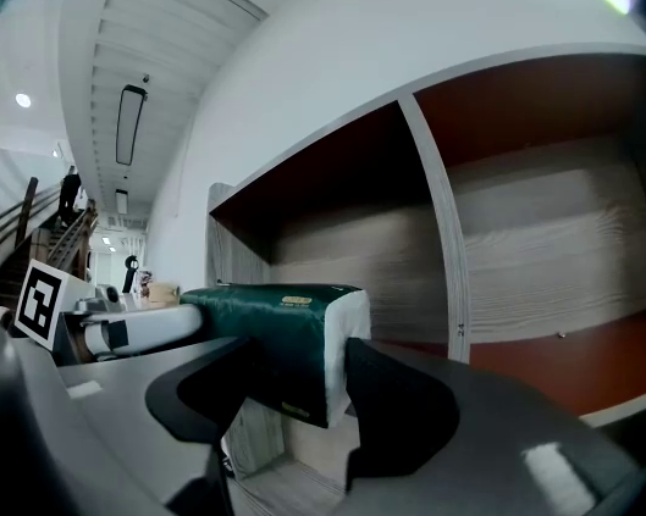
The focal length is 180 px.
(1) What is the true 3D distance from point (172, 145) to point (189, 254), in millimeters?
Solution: Roughly 2153 millimeters.
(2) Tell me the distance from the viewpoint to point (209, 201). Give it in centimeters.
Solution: The camera is 26.9 centimeters from point (209, 201).
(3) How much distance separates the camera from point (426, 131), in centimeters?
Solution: Roughly 9.1 centimeters.
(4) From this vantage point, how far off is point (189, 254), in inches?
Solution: That's 28.2 inches.
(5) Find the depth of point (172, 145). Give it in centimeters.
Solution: It's about 166.1 centimeters away.
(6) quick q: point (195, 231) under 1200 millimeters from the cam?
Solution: yes
